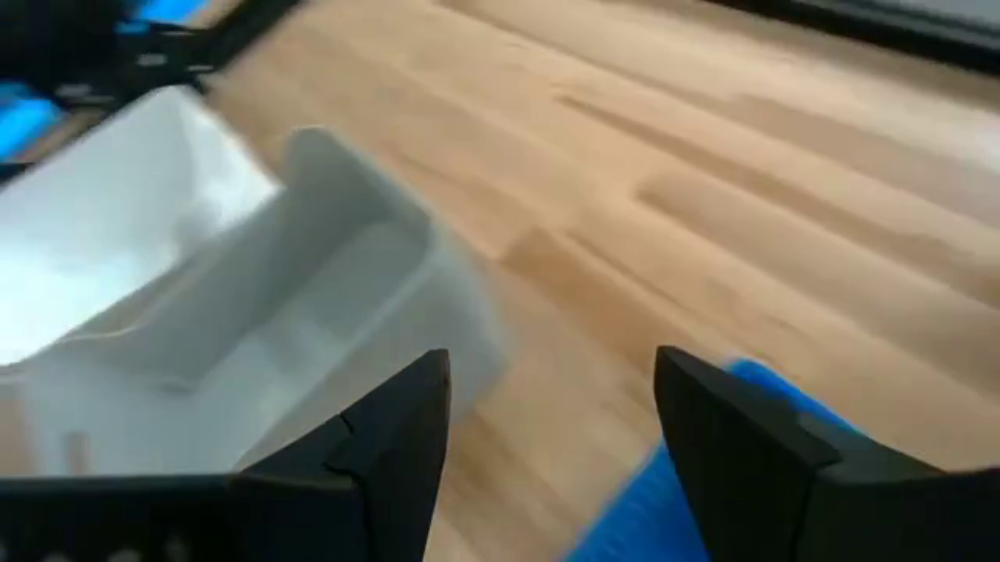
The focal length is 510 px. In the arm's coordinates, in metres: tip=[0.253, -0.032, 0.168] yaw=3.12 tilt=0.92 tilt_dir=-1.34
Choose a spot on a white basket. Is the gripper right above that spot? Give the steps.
White basket: at (258, 336)
Going straight down, the gripper lands at: (634, 471)
Error right in the picture: about -0.232 m
Error up in the picture: about 0.096 m
Picture right, in the arm's axes = (cos(yaw), sin(yaw)) = (cos(3.12), sin(3.12)) = (-1.000, 0.022)
Picture up, in the arm's axes = (-sin(yaw), cos(yaw)) = (-0.022, -1.000)
Move = error right * picture right + error up * picture up = -0.232 * (-1.000, 0.022) + 0.096 * (-0.022, -1.000) = (0.230, -0.101) m
Goal = tip + move = (0.253, -0.032) + (0.230, -0.101) = (0.483, -0.133) m
Length of the move = sqrt(0.230^2 + (-0.101)^2) = 0.251 m
Lined up (within 0.02 m)? 0.251 >= 0.02, so no
